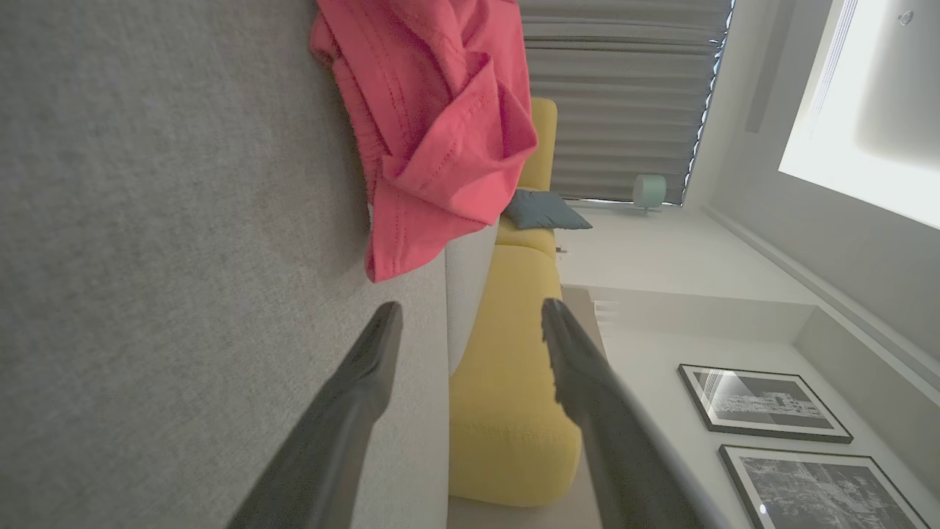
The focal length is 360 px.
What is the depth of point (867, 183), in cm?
196.6
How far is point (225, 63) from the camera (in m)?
0.118
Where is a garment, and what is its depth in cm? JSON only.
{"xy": [441, 133], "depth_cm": 15.3}
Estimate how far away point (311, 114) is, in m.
0.162
